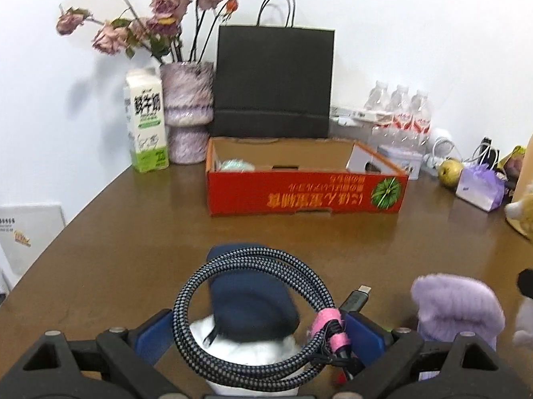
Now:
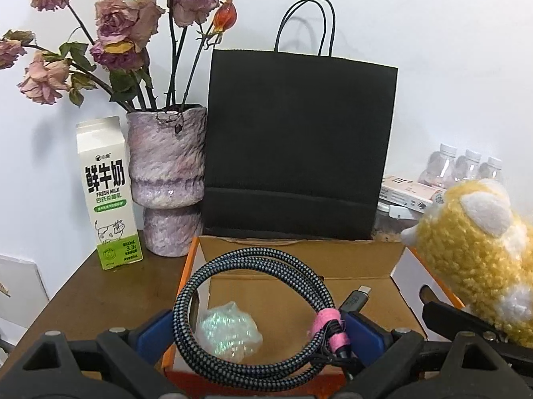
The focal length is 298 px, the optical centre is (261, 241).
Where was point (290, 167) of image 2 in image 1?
[270, 94]
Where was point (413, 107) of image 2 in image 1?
[354, 58]
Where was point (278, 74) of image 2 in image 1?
[260, 38]
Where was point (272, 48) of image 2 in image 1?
[255, 23]
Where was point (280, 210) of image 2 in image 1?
[265, 122]
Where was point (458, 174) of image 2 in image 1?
[394, 103]
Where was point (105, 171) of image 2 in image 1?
[148, 100]
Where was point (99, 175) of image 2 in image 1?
[143, 103]
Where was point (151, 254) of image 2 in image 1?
[174, 164]
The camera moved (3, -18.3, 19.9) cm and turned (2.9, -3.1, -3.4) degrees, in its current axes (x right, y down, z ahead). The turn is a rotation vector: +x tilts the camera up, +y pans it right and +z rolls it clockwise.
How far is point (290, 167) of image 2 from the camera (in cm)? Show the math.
Match in image 1: (270, 94)
Lens distortion: too large to triangulate
Depth ≈ 40.1 cm
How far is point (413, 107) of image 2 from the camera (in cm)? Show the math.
Match in image 1: (354, 58)
Lens distortion: too large to triangulate
Depth ≈ 43.5 cm
